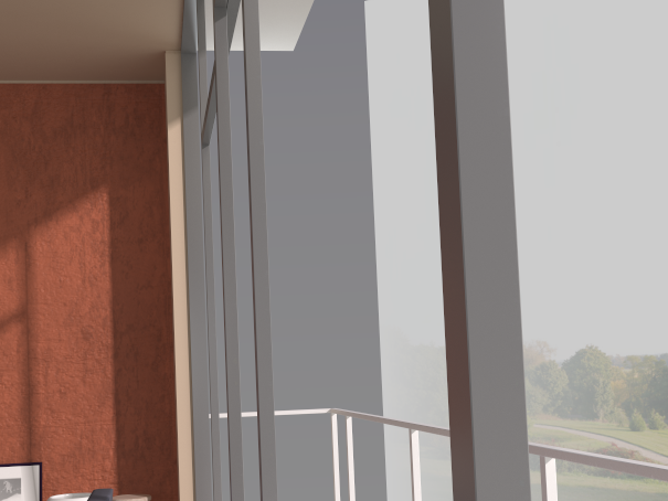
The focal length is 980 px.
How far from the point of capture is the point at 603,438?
821 inches

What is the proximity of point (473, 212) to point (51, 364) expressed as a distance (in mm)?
5564

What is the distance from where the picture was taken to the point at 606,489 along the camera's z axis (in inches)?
816

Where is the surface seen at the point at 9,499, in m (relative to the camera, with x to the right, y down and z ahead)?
(-1.92, 1.47, 5.65)

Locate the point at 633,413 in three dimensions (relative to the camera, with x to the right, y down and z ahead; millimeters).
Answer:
(6262, 3420, 20612)

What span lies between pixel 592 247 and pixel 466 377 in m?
21.5

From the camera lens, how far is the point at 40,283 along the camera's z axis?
5895 mm

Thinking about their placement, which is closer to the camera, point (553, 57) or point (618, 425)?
point (618, 425)

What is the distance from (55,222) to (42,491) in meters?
1.63

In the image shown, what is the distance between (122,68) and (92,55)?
29 cm

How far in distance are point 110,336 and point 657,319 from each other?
16734mm

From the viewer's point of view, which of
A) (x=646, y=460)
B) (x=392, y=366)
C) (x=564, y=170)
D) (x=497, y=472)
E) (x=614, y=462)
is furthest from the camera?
(x=392, y=366)

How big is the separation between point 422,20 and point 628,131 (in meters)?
5.74

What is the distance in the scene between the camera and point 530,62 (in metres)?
22.4

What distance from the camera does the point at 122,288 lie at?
598 cm

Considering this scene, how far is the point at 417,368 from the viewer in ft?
75.8

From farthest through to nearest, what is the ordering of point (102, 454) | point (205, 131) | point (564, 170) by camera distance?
point (564, 170), point (102, 454), point (205, 131)

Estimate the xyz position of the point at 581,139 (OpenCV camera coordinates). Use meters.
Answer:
(5.36, -2.39, 21.70)

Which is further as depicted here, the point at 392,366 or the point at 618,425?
the point at 392,366

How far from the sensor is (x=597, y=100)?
21600mm

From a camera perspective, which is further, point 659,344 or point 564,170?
point 564,170

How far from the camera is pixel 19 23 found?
5.09 m

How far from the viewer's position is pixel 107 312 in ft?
19.5
